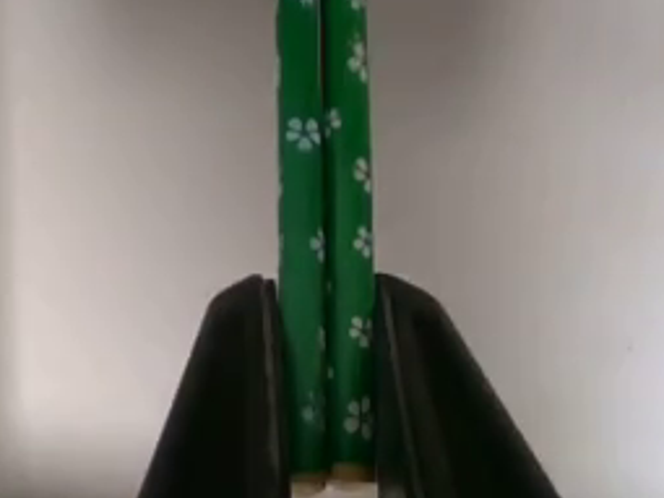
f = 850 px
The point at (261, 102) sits 214 mm from the camera.
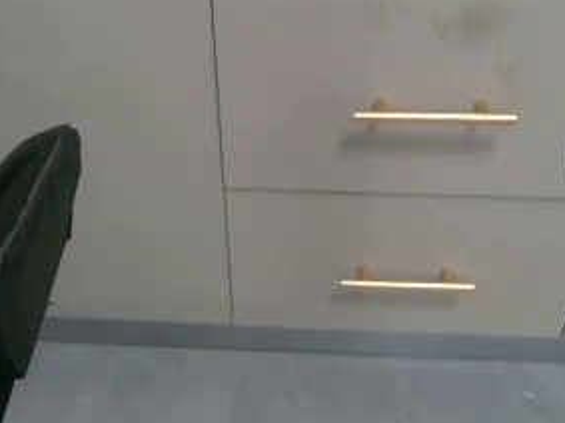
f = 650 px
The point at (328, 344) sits 850 mm from the camera.
